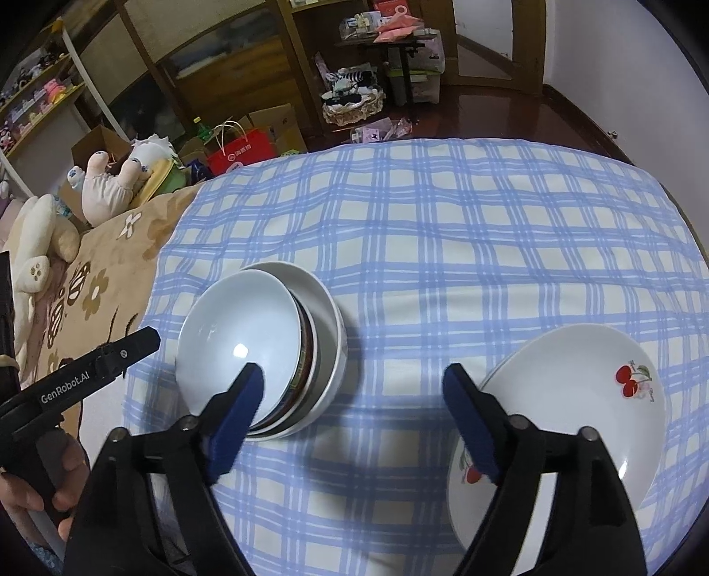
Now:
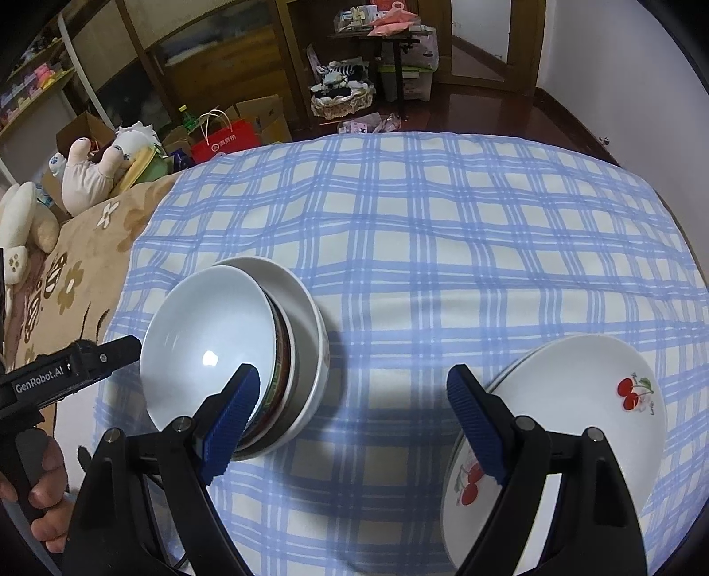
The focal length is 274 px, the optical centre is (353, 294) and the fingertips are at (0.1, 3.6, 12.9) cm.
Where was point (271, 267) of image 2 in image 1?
[294, 270]
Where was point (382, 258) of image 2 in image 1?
[393, 260]
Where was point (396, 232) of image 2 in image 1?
[406, 236]
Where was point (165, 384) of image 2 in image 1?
[199, 377]
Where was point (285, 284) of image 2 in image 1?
[307, 285]
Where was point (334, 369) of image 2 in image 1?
[351, 360]
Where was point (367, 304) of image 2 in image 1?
[380, 301]
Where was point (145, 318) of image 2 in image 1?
[175, 320]
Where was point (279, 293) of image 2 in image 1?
[303, 293]
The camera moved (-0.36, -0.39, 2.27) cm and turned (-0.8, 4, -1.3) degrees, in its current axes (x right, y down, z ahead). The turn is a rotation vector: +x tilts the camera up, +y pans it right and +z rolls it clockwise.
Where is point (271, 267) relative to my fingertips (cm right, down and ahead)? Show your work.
Match in image 1: (294, 270)
Lens distortion: small
With the camera's turn undone = (294, 270) rotated by (0.8, -4, 1.3) degrees = (274, 264)
Parallax in x = 274 − 271 = 3 px, too small to triangulate
Estimated depth ≈ 17.1 cm
Right of the camera ≈ -5.3 cm
Down from the camera ≈ -1.7 cm
Offset = (right, down, depth) − fingertips = (-5.3, -1.7, 17.1) − (0.1, 3.6, 12.9) = (-5.4, -5.3, 4.2) cm
Between the fingers? no
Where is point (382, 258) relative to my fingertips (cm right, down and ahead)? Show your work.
Match in image 1: (393, 260)
Lens distortion: small
With the camera's turn undone = (393, 260) rotated by (0.8, -4, 1.3) degrees = (374, 257)
Parallax in x = 374 − 382 = -8 px, too small to triangulate
Estimated depth ≈ 21.1 cm
Right of the camera = (x − centre x) × depth / focal length = (382 − 353) × 21.1 / 274 = 2.2 cm
Down from the camera = (y − centre y) × depth / focal length = (258 − 294) × 21.1 / 274 = -2.8 cm
Offset = (right, down, depth) − fingertips = (2.2, -2.8, 21.1) − (0.1, 3.6, 12.9) = (2.1, -6.4, 8.2) cm
Between the fingers? no
